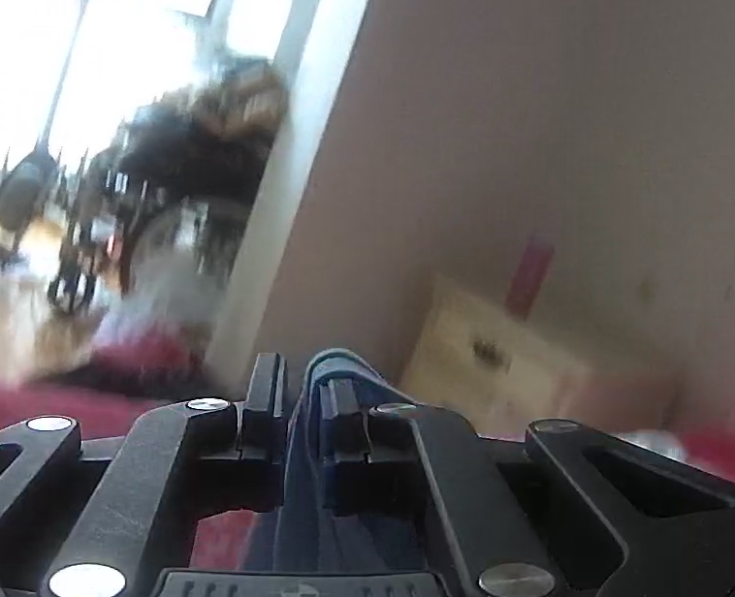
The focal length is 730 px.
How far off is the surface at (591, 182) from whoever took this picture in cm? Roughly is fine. 199 centimetres
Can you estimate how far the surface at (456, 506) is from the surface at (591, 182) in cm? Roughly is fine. 204 centimetres
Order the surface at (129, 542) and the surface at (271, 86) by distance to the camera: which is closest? the surface at (129, 542)
